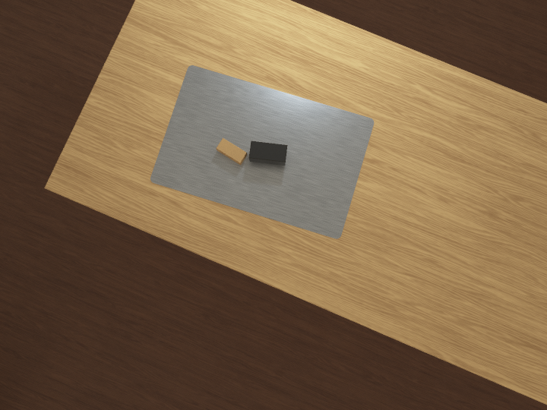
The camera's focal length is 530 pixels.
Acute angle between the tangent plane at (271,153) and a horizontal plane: 0 deg
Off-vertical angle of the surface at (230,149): 90 deg
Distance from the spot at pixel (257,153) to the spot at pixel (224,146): 3 inches
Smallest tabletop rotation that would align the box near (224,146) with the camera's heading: 58 deg
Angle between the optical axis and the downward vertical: 7 deg
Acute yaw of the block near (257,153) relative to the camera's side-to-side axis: 7 deg
